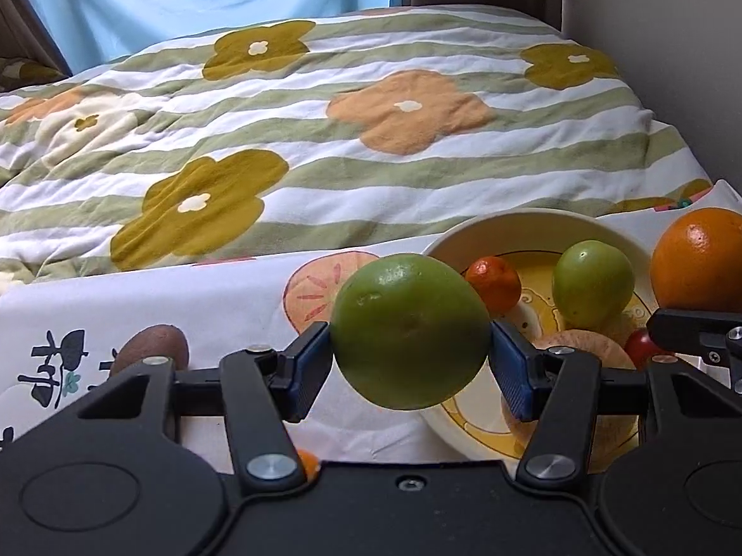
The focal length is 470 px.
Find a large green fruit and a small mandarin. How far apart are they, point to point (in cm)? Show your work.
Large green fruit: pixel (412, 331), depth ~ 12.4 cm
Small mandarin: pixel (494, 284), depth ~ 28.9 cm
Offset across the image ~ 5.2 cm
Depth offset = 28.9 - 12.4 = 16.5 cm
Straight-line distance = sqrt(offset across the image**2 + depth offset**2) = sqrt(5.2**2 + 16.5**2) = 17.3 cm
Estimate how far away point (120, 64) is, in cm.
102.2
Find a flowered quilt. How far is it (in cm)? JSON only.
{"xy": [293, 140], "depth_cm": 76.7}
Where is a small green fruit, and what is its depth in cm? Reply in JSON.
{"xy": [592, 285], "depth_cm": 27.0}
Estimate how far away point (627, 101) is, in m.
0.799
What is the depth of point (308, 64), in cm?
97.6
